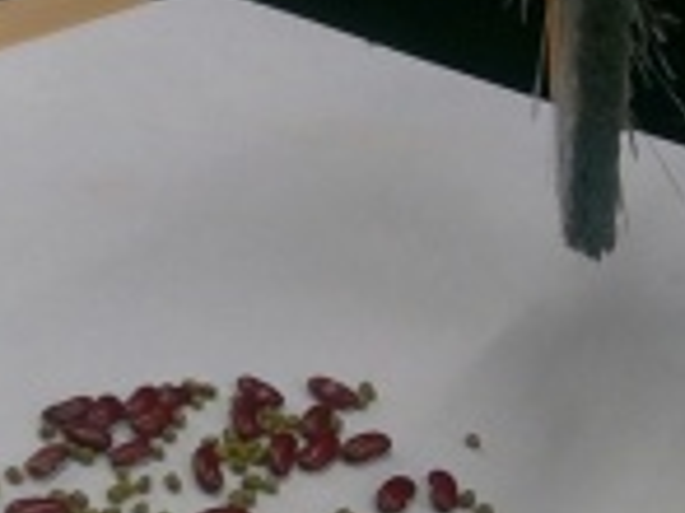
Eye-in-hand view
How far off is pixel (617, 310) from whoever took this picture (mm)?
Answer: In this image, the depth of pixel (617, 310) is roughly 400 millimeters.
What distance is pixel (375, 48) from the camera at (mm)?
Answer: From where the picture was taken, pixel (375, 48) is about 607 millimeters away.
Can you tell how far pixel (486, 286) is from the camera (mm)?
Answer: Pixel (486, 286) appears at a camera distance of 397 millimeters.
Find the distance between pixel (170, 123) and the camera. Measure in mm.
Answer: The distance between the lens and pixel (170, 123) is 475 millimeters.
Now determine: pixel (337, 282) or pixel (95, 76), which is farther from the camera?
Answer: Of pixel (337, 282) and pixel (95, 76), the more distant from the viewpoint is pixel (95, 76).
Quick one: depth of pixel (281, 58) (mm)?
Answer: From where the picture was taken, pixel (281, 58) is about 574 millimeters away.
